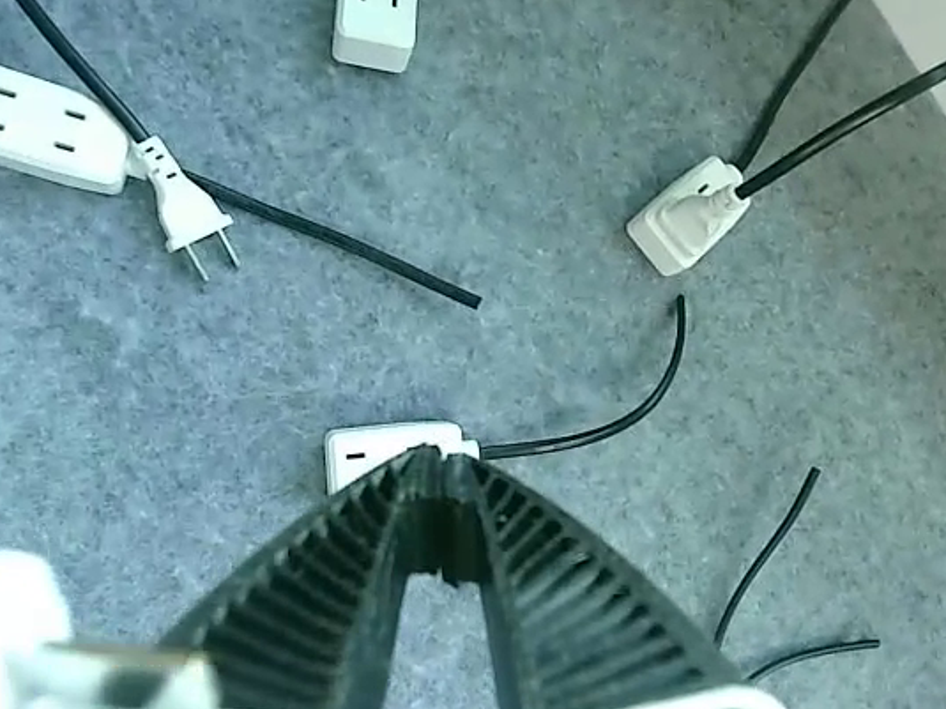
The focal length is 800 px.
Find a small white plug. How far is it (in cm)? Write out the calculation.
Pixel: (695, 211)
Endpoints: (647, 256), (740, 171)
Size in the image = sqrt((740 - 647)^2 + (256 - 171)^2) = 126 px
Real size: about 6.0 cm
Distance = focal length * real size / size in the image = 800 * 6.0 / 126 = 38.1 cm
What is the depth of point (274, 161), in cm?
32.9
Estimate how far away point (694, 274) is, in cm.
38.7
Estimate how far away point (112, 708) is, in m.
0.075
